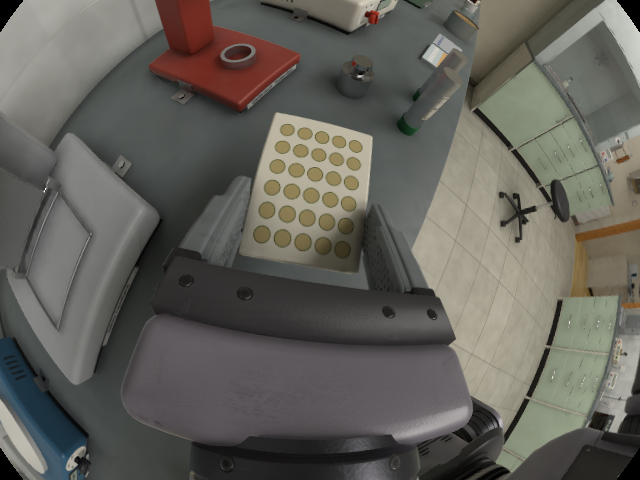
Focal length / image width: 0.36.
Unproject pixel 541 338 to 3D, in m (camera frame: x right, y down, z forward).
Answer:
(2.362, 1.050, 1.468)

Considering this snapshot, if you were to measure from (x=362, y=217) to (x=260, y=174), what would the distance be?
7.5cm

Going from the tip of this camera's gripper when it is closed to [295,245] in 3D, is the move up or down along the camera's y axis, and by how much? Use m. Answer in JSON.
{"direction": "down", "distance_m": 0.025}

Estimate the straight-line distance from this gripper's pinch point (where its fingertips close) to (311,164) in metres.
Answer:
0.031

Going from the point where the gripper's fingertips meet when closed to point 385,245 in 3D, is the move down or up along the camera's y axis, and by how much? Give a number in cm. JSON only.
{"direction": "down", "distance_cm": 2.4}

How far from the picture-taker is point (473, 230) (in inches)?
54.66

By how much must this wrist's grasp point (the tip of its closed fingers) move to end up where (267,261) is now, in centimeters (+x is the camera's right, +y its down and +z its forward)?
(-4.5, 4.3, 7.2)

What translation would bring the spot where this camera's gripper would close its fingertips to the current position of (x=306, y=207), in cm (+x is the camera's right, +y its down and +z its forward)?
(-0.1, 0.0, -0.3)

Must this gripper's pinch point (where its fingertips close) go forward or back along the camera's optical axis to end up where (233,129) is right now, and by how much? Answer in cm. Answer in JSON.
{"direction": "forward", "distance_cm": 8.5}

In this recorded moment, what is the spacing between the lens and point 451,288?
4.204 feet

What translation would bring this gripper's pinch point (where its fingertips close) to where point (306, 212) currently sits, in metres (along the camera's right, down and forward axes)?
(-0.001, 0.004, -0.004)

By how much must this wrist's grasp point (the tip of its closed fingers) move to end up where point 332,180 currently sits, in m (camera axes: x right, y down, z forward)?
(0.016, -0.020, 0.003)

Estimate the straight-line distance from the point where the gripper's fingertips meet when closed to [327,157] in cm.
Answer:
4.0

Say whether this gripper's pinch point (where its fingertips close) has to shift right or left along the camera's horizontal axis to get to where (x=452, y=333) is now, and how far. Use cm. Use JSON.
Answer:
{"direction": "right", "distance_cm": 5.2}

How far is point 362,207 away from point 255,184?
0.074 metres

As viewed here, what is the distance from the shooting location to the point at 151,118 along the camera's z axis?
0.714ft

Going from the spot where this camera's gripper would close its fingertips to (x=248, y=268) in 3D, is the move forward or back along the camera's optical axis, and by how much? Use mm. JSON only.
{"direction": "forward", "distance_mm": 67}

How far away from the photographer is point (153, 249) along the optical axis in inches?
7.90

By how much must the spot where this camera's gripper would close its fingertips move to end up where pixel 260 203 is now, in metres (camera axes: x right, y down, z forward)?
(-0.031, -0.002, -0.009)

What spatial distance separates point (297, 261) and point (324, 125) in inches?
4.11
